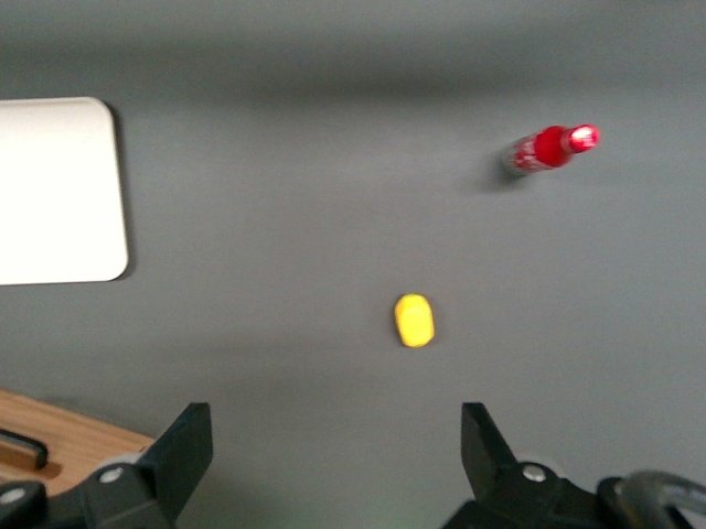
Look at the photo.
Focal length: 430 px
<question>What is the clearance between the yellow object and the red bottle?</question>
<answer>approx. 21.2 cm</answer>
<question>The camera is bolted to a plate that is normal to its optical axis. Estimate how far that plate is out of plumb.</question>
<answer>approx. 83 deg</answer>
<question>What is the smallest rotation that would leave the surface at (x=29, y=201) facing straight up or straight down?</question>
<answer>approx. 0 deg</answer>
